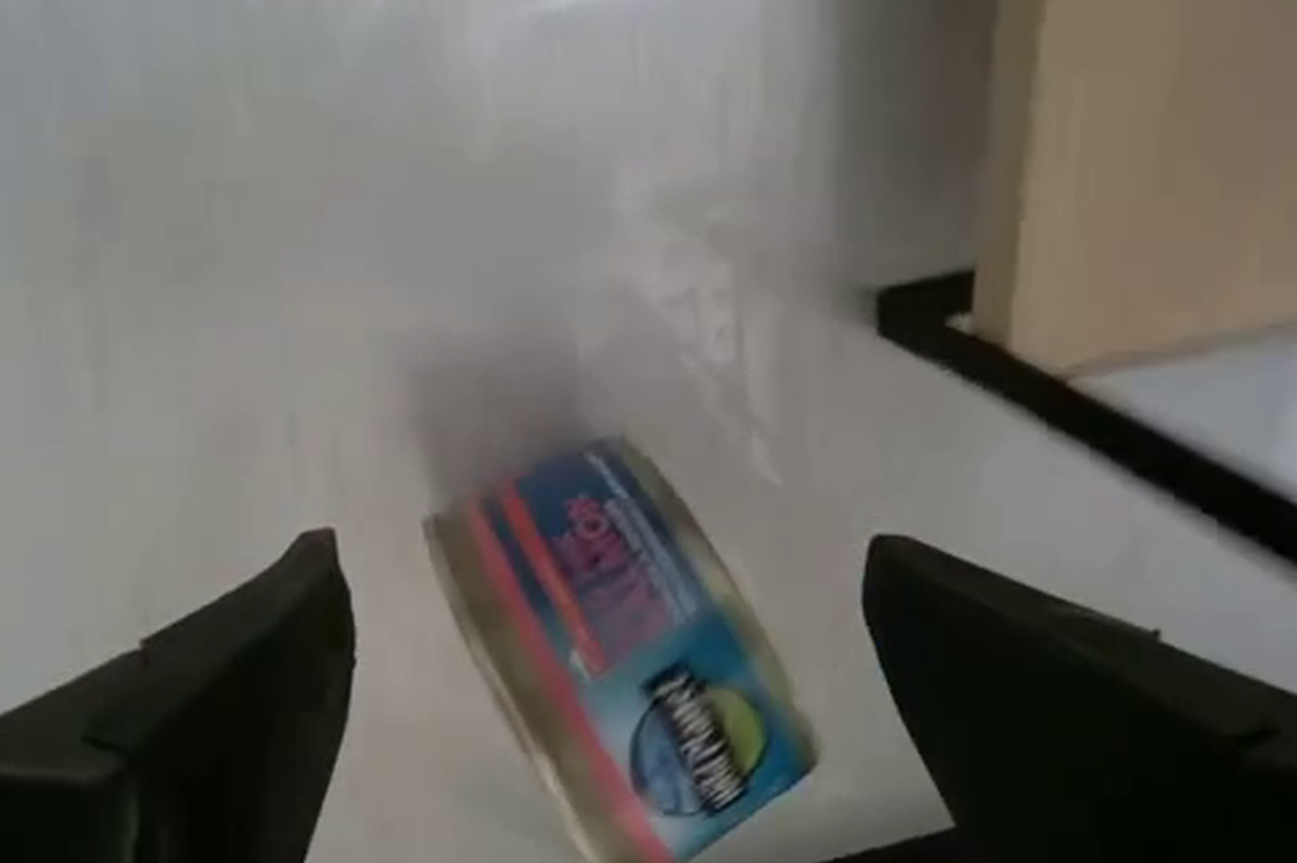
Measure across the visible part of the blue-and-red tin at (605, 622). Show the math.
Actual size ≈ 7.3 cm
Opposite edges: (520, 471), (723, 831)
Apparent size = sqrt((723 - 520)^2 + (831 - 471)^2) = 413 px
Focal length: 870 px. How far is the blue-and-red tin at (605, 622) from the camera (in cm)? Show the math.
Depth = focal length * actual size / apparent size = 870 * 7.3 / 413 = 15.4 cm
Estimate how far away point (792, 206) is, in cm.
18.6
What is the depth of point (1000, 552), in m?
0.240
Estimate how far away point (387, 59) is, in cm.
15.9
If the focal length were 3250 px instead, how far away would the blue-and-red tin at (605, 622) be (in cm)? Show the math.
Depth = focal length * actual size / apparent size = 3250 * 7.3 / 413 = 57.4 cm
